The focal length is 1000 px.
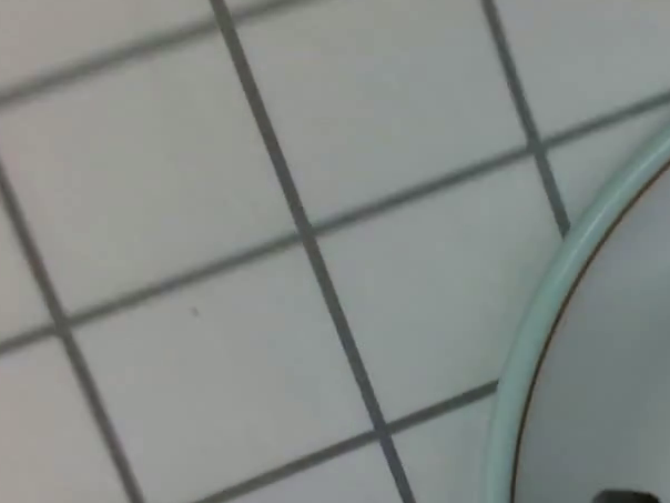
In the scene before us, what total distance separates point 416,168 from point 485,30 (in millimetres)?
26

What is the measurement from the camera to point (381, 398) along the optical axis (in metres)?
0.18

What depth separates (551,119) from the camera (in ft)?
0.58

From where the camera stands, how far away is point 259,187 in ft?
0.57

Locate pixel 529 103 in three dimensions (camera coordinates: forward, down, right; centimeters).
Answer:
(17.5, -2.6, 3.4)

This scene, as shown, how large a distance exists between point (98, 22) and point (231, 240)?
4.1 centimetres

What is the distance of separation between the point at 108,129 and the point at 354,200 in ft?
0.14

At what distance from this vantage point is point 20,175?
17.4 cm

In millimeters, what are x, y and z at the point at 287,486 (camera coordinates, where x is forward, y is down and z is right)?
(178, 42, -8)

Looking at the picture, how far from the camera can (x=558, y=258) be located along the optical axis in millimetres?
160

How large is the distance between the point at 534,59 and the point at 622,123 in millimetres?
20

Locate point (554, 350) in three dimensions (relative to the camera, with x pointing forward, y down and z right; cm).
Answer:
(15.9, 1.6, 3.5)

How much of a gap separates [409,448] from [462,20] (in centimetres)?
7.6

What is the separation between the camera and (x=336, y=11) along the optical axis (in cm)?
17.4

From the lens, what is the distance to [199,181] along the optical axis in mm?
175

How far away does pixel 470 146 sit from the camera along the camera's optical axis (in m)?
0.18

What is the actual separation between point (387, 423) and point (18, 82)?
0.08 meters

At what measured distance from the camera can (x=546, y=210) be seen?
0.18 m
